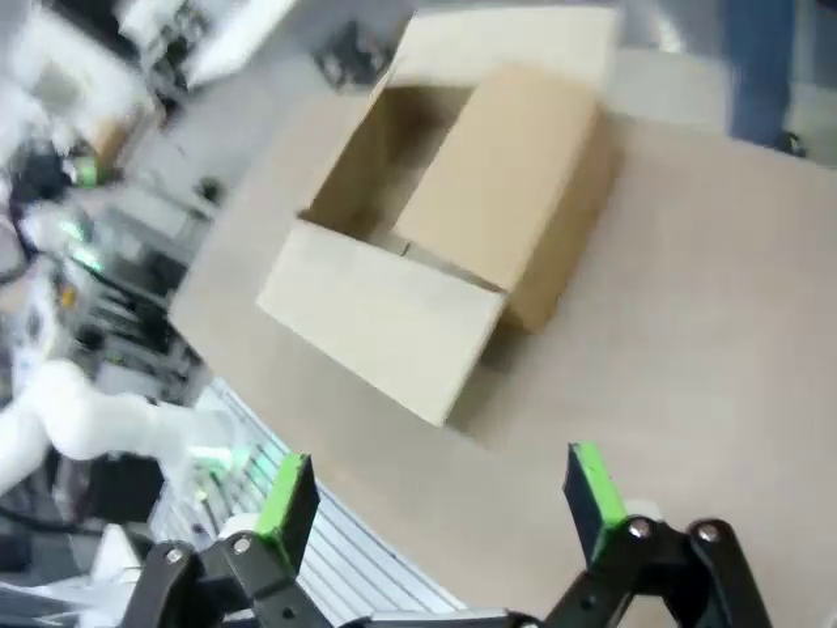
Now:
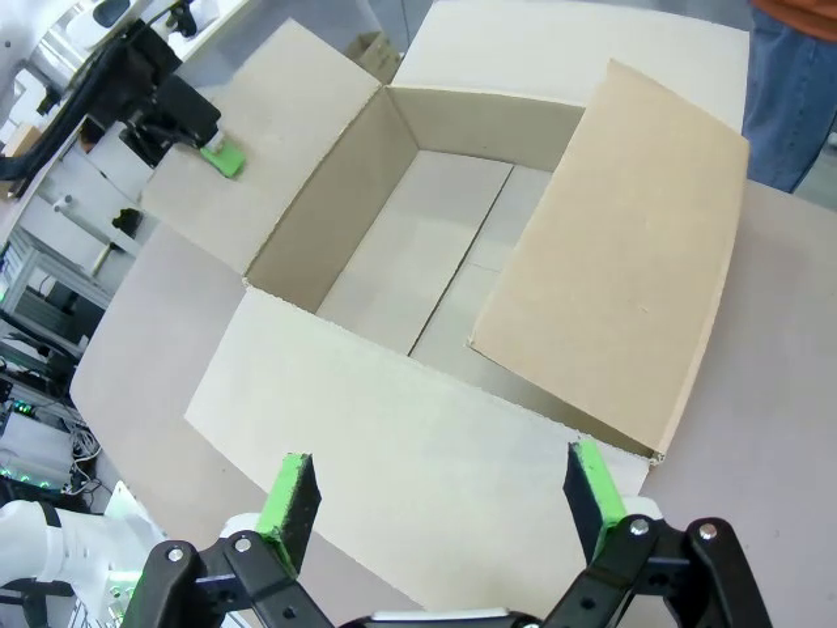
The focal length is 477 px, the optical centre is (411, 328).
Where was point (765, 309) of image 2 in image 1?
[637, 214]
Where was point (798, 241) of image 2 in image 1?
[671, 166]
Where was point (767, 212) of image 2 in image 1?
[650, 147]
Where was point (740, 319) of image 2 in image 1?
[618, 222]
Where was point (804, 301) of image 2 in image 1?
[669, 207]
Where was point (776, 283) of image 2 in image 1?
[648, 196]
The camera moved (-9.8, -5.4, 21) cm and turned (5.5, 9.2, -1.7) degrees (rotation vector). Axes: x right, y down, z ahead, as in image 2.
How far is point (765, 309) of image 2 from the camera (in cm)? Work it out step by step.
In image 1: (637, 214)
Lens distortion: too large to triangulate
Depth ≈ 28.5 cm
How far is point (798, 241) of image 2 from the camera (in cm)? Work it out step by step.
In image 1: (671, 166)
Lens distortion: too large to triangulate
Depth ≈ 28.6 cm
